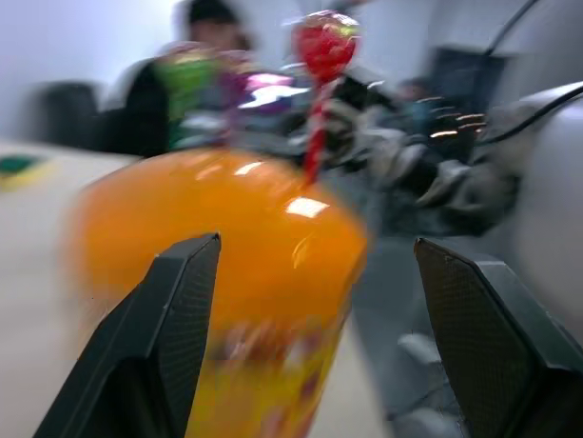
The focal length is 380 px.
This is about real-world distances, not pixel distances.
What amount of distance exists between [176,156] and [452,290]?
13.6 cm

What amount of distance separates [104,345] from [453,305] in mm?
68

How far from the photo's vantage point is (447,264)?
0.283 feet

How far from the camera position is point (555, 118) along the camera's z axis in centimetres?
31.8

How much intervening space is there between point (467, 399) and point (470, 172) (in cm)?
40.4

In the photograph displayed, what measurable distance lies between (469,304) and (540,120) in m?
0.337

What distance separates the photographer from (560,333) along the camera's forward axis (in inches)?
2.42

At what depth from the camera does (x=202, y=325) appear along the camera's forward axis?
82 mm

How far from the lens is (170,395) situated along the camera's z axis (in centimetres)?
6.3

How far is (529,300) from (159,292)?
2.63 inches

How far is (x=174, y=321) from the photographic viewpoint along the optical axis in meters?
0.066

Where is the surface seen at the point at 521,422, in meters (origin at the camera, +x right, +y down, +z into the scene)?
(0.038, 0.034, 0.061)

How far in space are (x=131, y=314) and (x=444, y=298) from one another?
0.214 ft

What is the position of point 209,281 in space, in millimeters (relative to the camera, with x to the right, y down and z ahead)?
(-20, 15, 91)

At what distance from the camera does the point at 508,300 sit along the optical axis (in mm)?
66

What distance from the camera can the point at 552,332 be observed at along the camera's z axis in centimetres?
6.1

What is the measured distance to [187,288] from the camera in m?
0.074

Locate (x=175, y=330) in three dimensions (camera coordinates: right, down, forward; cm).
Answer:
(-2.1, 2.0, 6.6)
